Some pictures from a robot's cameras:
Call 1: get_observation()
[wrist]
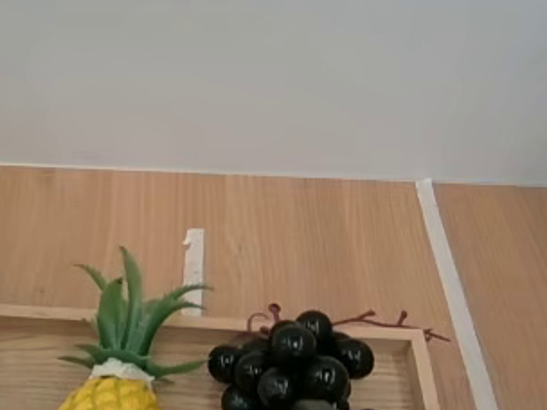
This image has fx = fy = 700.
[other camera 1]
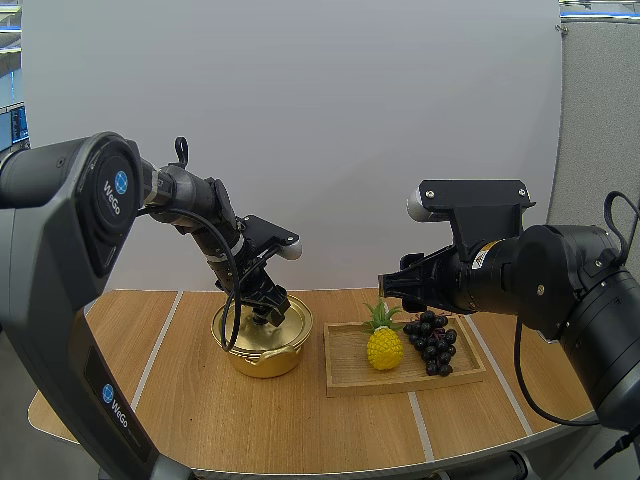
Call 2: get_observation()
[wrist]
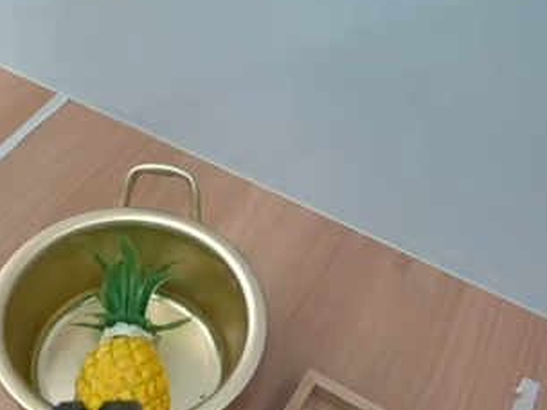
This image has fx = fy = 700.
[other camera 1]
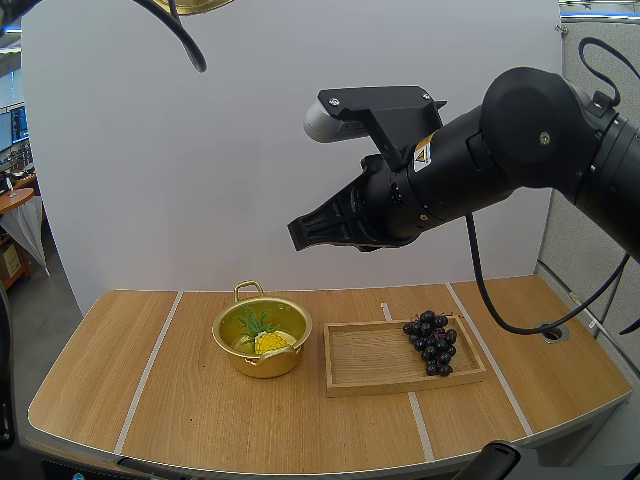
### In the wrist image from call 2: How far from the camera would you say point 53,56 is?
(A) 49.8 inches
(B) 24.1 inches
(B) 24.1 inches

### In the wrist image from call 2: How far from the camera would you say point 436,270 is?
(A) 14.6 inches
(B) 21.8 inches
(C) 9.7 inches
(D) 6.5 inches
(B) 21.8 inches

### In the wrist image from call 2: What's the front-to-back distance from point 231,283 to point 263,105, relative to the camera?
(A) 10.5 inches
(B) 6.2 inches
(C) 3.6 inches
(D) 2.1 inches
(C) 3.6 inches

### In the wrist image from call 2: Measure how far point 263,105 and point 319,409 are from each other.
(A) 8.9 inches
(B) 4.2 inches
(A) 8.9 inches

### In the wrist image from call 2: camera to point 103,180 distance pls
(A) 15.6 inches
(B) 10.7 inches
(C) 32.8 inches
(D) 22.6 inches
(D) 22.6 inches

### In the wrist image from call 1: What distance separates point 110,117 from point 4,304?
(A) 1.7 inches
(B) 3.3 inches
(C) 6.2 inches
(C) 6.2 inches

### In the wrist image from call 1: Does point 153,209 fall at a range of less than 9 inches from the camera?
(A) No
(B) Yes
(A) No

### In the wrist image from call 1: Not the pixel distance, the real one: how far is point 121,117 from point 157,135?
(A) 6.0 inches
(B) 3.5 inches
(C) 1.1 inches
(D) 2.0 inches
(C) 1.1 inches

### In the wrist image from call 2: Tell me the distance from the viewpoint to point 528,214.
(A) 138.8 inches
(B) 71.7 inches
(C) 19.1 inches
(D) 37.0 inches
(C) 19.1 inches

